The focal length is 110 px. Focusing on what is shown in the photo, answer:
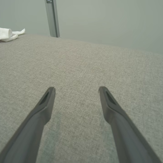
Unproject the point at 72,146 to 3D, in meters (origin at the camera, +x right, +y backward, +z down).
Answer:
(-0.008, -0.093, 0.055)

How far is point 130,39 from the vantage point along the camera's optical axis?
1.786 feet

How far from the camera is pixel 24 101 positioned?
4.98 inches

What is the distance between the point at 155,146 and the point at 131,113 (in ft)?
0.11

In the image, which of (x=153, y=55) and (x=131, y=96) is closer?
(x=131, y=96)

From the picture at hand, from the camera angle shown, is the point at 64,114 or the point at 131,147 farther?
the point at 64,114

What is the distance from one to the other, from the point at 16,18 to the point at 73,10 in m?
0.43

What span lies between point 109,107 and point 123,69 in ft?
0.39

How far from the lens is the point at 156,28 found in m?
0.48

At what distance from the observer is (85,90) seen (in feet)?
0.47

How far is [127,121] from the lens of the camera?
0.230 feet

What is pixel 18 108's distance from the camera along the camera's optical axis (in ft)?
0.39

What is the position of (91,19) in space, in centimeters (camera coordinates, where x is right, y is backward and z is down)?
(4.8, -55.4, -30.8)

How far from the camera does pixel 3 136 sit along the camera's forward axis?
0.321ft

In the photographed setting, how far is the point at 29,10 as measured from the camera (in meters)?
0.64

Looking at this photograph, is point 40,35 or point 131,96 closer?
point 131,96

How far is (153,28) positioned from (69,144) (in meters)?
0.57

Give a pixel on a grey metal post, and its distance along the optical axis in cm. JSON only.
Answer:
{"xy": [52, 18], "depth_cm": 61.7}
